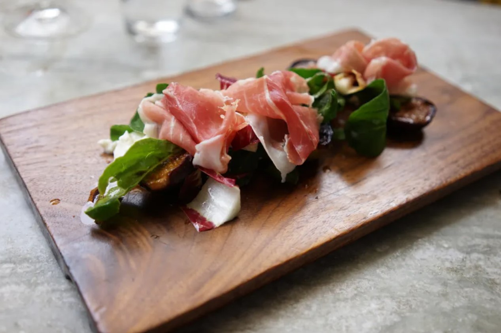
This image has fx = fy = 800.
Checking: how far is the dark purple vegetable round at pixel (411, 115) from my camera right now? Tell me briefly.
That's 726 millimetres.
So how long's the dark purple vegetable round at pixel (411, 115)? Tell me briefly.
close to 46 millimetres
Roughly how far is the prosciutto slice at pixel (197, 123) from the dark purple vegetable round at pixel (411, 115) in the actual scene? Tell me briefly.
That's roughly 212 millimetres.
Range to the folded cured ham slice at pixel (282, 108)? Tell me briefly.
644 millimetres or so.
